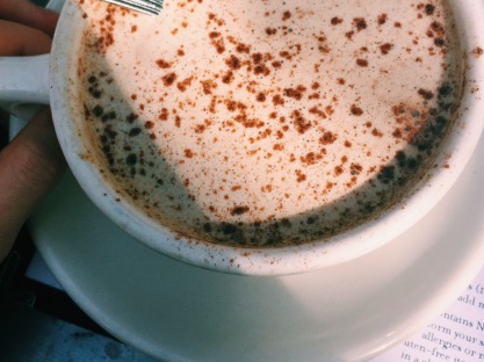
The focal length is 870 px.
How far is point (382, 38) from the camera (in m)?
0.234
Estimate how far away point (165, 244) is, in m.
0.214
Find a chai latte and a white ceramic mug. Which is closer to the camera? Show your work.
Chai latte: pixel (269, 74), depth ≈ 23.4 cm
White ceramic mug: pixel (283, 259), depth ≈ 21.0 cm
Compare the depths: 21.0 < 23.4
Closer to the camera: white ceramic mug
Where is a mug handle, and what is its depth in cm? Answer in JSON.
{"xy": [16, 84], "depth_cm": 22.7}
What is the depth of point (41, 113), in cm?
24.3
